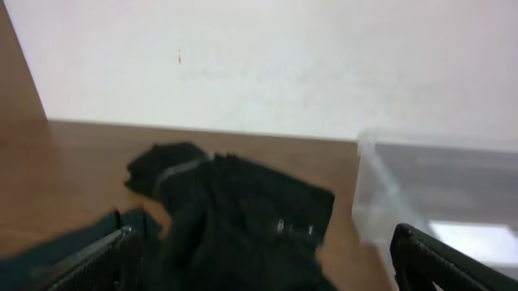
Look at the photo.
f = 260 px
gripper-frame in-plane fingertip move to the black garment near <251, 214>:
Left: 1.2 cm, then down: 14.8 cm
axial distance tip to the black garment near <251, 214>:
18.5 cm
